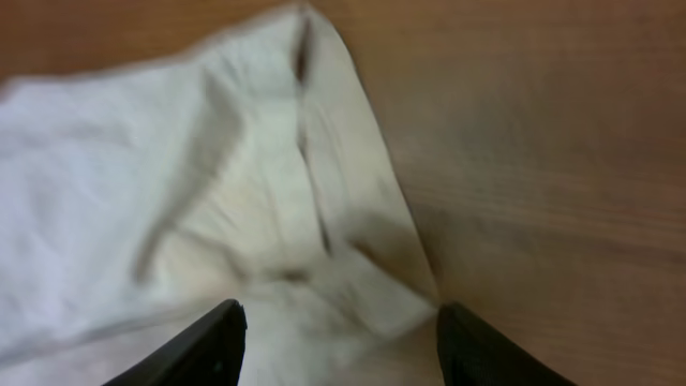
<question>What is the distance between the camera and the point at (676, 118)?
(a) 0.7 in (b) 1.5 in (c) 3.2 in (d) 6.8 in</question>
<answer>d</answer>
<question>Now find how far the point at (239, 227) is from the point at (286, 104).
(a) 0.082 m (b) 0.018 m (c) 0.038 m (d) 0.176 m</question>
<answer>a</answer>
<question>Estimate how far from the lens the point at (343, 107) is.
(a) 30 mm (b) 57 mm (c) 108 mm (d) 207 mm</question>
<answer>d</answer>
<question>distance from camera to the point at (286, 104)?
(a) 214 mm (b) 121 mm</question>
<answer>a</answer>
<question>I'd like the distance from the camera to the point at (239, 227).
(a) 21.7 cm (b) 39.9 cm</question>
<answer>a</answer>
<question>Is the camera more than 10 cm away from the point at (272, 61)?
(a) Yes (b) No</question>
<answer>a</answer>
